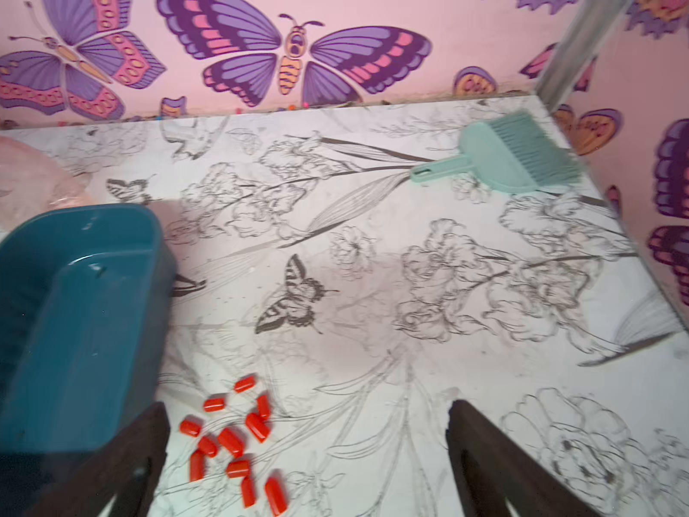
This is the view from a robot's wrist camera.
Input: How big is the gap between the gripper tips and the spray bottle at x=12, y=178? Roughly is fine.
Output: 390 mm
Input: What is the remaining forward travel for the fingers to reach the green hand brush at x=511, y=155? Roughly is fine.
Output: 322 mm
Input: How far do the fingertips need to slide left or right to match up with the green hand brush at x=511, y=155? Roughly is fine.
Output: right: 257 mm
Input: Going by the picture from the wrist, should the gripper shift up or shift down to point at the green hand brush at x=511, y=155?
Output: up
